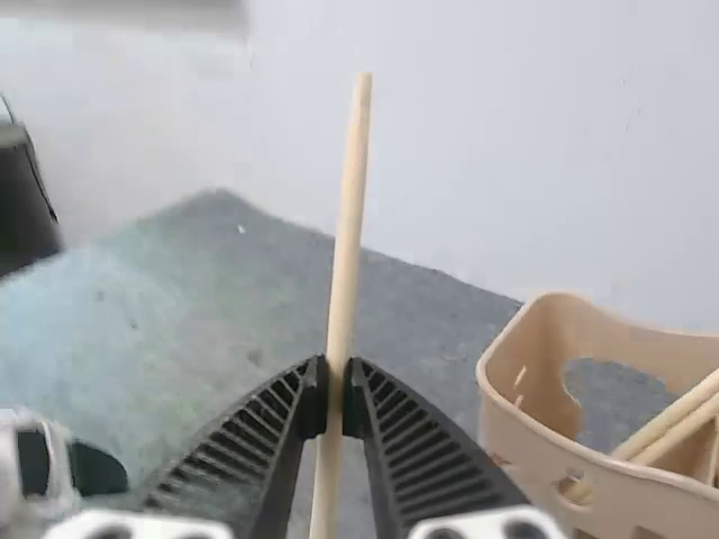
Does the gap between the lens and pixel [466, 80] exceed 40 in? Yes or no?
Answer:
no
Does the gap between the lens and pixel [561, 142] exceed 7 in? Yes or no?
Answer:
yes
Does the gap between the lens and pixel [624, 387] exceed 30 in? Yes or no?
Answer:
no
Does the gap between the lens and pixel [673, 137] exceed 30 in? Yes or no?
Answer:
no
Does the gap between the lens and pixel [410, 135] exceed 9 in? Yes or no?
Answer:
yes
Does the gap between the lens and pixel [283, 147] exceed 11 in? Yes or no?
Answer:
yes
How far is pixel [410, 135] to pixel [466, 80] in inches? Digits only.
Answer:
3.3
